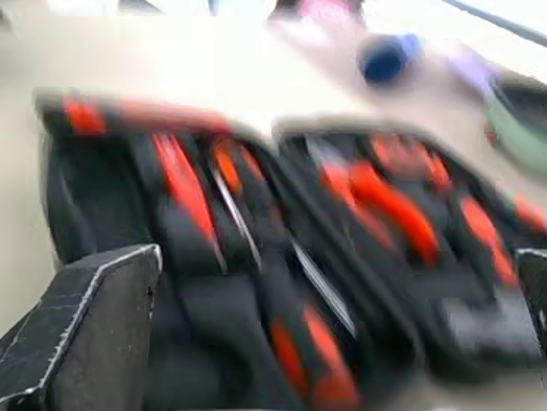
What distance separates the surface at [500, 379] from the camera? 26.9 cm
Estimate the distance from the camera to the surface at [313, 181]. 36.3 cm
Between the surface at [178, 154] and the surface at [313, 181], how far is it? 8.5 cm
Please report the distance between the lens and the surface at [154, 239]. 30.7 cm
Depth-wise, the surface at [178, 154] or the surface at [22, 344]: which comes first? the surface at [22, 344]
